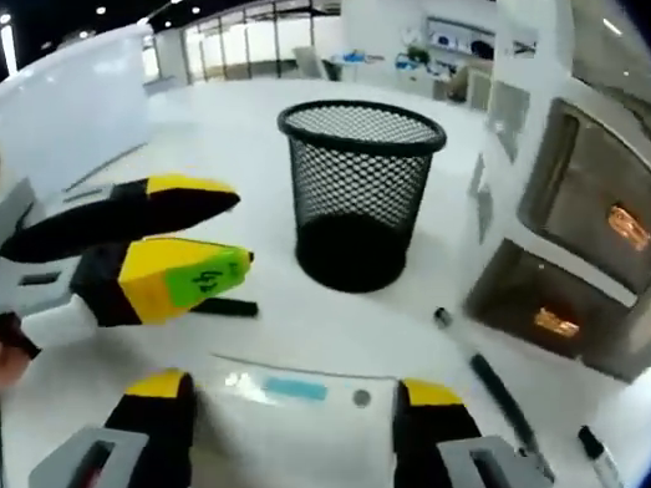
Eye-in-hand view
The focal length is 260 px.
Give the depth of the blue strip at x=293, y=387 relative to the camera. 12.0 cm
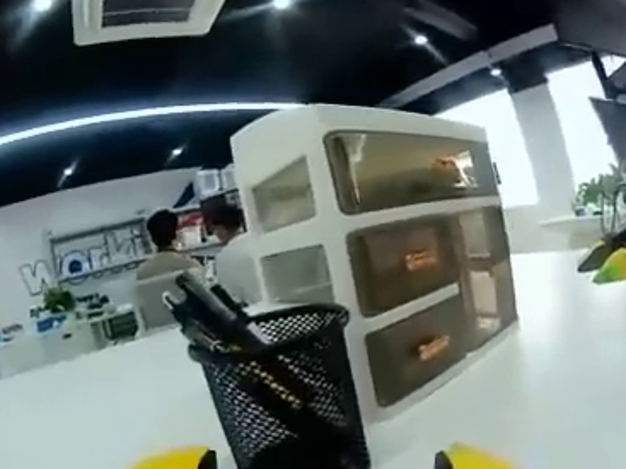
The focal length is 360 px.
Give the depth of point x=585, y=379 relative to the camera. 19.5 cm
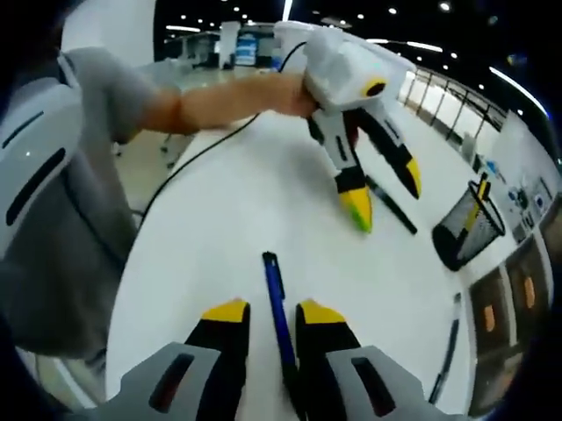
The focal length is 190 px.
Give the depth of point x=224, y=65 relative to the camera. 416.5 cm
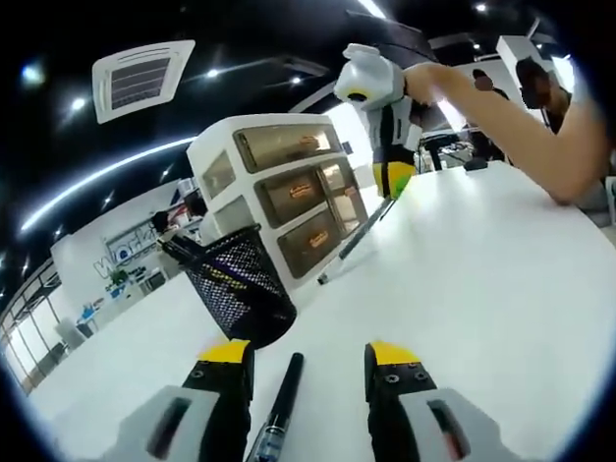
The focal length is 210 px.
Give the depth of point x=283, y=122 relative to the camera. 27.0 cm
